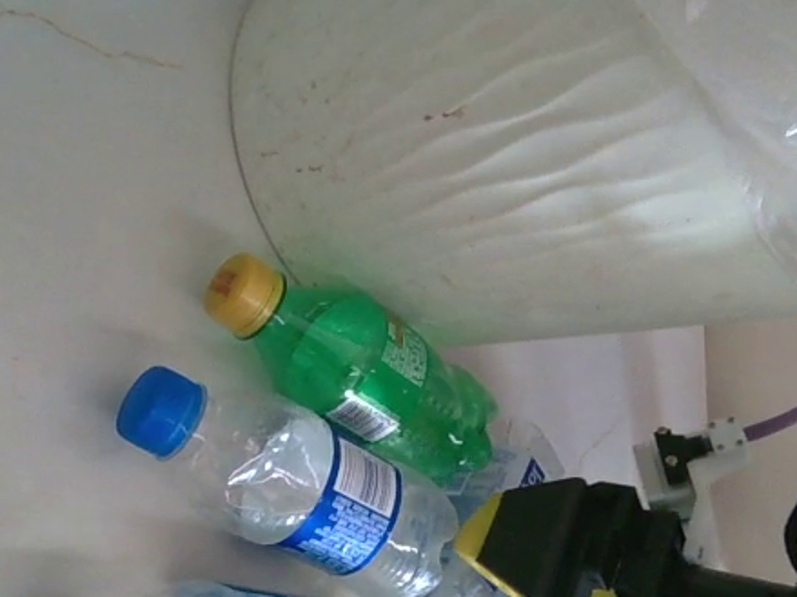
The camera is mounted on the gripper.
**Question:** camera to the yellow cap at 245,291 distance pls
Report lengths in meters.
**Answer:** approximately 0.274 meters

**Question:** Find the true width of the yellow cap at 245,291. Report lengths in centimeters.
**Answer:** approximately 2.8 centimeters

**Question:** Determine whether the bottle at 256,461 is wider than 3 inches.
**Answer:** no

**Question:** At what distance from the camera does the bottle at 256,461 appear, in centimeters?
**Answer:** approximately 26.5 centimeters

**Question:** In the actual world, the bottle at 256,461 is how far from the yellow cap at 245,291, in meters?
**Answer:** approximately 0.065 meters

